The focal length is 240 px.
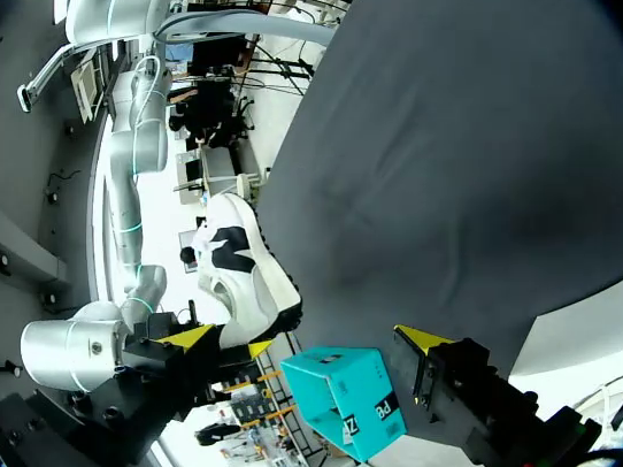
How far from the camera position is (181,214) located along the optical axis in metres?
3.343

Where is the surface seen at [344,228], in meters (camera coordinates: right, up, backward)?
(0.078, 0.012, -0.577)

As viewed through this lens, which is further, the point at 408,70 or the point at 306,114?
the point at 306,114

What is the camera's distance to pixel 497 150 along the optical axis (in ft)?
0.784

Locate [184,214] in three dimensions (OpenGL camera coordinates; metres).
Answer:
(-1.945, 0.298, -3.362)

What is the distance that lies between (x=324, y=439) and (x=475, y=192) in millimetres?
3682

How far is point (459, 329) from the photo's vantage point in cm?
33.6

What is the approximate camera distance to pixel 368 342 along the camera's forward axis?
0.573m

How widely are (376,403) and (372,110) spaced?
652 mm

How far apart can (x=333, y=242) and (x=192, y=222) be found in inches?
130.79

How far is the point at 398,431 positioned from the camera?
1.489ft

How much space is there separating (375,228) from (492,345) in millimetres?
323

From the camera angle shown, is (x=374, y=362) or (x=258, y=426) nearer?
(x=374, y=362)

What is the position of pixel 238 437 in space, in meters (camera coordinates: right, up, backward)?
(-0.976, -2.770, -2.316)

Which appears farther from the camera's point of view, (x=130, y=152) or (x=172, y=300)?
(x=172, y=300)

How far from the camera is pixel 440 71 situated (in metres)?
0.271

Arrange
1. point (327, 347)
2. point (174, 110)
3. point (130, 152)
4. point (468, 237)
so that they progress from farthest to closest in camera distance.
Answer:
point (174, 110), point (327, 347), point (130, 152), point (468, 237)

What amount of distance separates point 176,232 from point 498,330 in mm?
3719

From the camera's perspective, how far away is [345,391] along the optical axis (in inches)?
18.16

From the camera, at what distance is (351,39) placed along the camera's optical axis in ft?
1.303

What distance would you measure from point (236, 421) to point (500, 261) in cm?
309.1

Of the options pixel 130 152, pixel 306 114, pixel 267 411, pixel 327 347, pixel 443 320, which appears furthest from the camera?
pixel 267 411

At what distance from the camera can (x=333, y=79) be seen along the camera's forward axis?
1.583 ft
